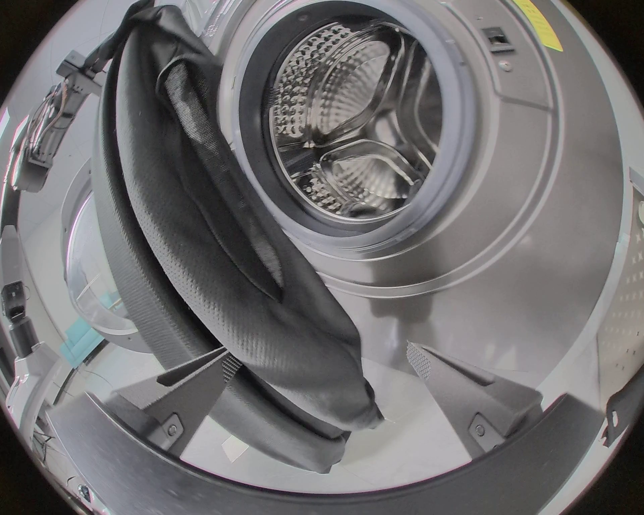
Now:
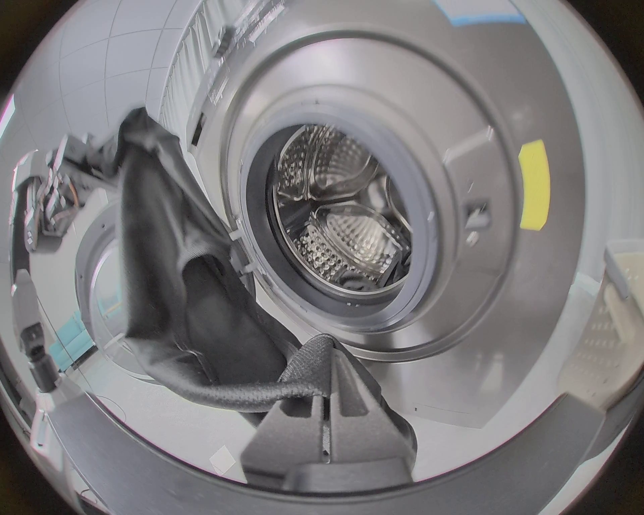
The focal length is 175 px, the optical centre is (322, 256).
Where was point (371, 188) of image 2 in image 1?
[380, 126]
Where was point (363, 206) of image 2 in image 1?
[373, 141]
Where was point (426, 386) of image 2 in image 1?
[475, 331]
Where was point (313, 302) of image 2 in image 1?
[318, 231]
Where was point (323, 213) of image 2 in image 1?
[328, 160]
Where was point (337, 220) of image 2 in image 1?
[344, 166]
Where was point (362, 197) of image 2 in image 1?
[370, 135]
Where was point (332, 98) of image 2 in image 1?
out of view
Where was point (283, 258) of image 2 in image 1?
[283, 189]
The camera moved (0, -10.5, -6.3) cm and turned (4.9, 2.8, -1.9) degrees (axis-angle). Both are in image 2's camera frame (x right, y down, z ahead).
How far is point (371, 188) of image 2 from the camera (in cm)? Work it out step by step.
Match in image 1: (380, 126)
Lens distortion: too large to triangulate
Estimated depth ≈ 43.7 cm
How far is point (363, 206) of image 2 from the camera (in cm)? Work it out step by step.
Match in image 1: (373, 141)
Lens distortion: too large to triangulate
Estimated depth ≈ 47.7 cm
